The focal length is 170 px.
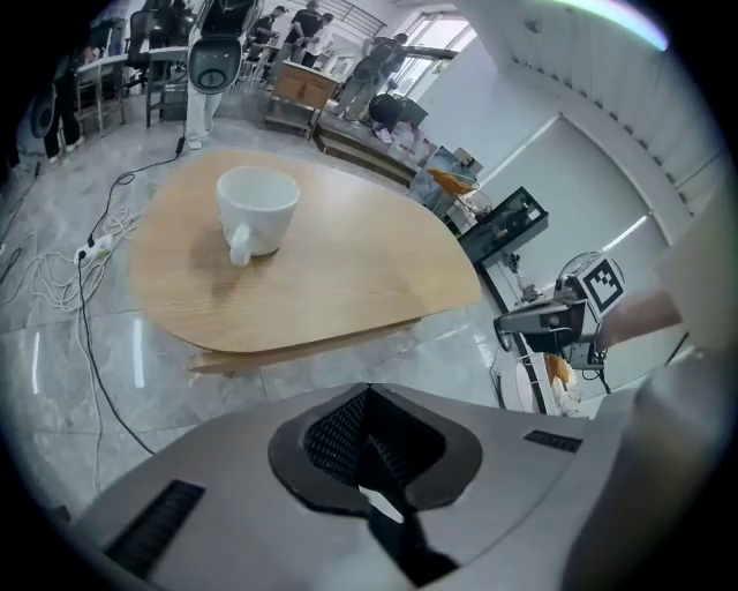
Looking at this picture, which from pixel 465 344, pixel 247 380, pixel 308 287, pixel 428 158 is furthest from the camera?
pixel 428 158

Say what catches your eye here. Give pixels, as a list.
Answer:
- slab (288, 351)

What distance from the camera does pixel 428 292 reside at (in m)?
0.42

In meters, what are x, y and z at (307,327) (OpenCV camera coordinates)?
(-0.085, 0.047, 0.226)

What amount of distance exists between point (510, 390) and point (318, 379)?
1.48 metres

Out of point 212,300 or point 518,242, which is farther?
point 518,242

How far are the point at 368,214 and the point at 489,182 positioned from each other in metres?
2.87

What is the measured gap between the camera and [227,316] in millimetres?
172

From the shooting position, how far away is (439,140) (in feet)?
7.96

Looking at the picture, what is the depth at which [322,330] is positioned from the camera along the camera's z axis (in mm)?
234

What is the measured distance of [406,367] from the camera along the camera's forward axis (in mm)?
859

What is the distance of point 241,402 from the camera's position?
0.45 metres

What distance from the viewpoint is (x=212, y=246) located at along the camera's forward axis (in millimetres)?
192

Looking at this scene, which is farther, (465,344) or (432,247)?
(465,344)

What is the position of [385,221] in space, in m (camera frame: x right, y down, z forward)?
(0.047, -0.209, 0.482)

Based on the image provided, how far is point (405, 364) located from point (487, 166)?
9.755 feet

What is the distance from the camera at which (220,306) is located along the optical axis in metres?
0.17

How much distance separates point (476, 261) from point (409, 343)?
51.77 inches
